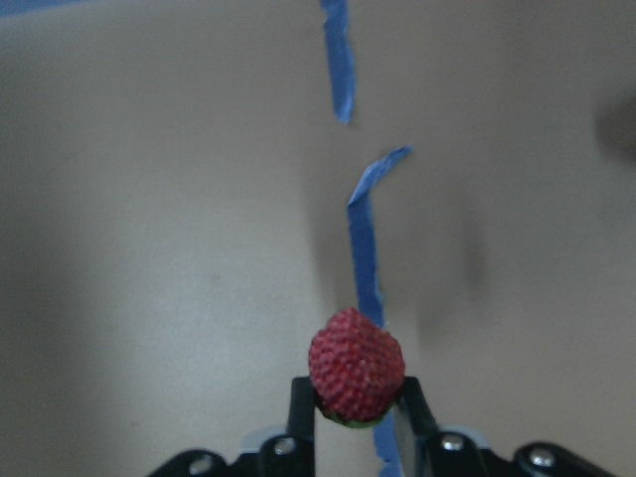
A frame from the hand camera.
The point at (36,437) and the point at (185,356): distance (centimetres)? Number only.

8.0

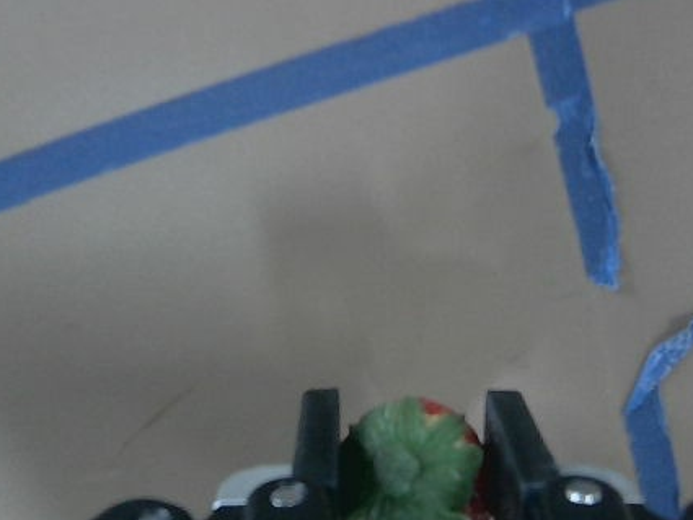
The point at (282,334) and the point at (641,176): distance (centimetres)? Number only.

8.7

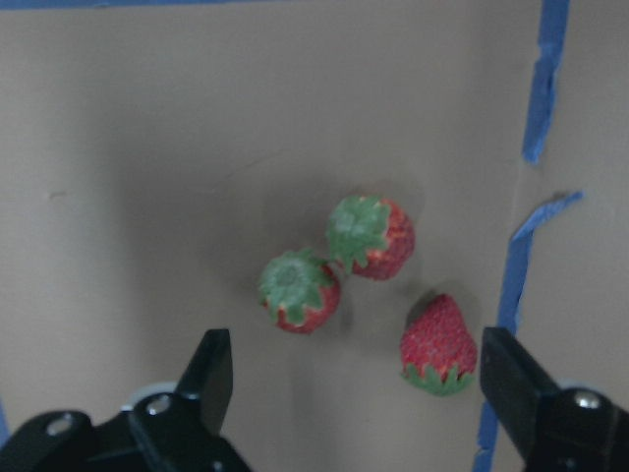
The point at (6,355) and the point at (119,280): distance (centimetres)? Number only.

6.8

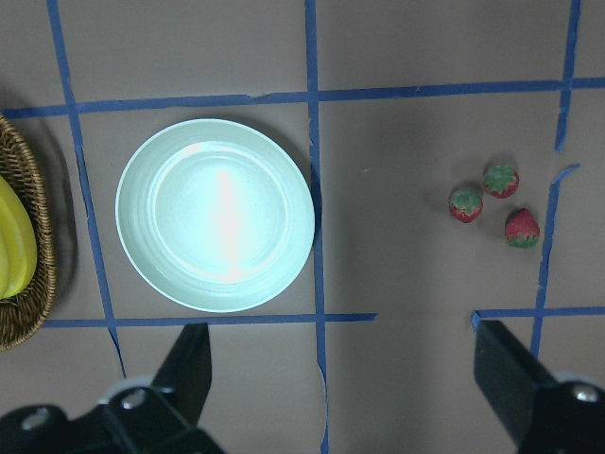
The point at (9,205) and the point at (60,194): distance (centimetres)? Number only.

4.8

